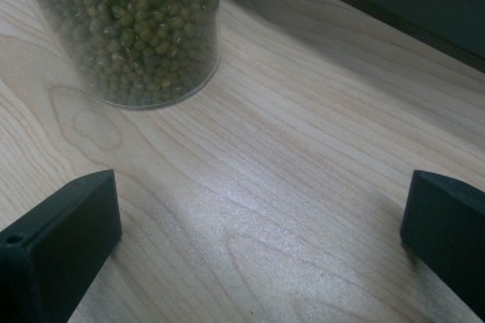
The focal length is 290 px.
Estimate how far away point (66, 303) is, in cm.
6.0
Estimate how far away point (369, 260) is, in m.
0.086
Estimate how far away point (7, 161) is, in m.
0.103
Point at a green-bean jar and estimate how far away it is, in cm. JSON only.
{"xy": [138, 42], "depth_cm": 8.9}
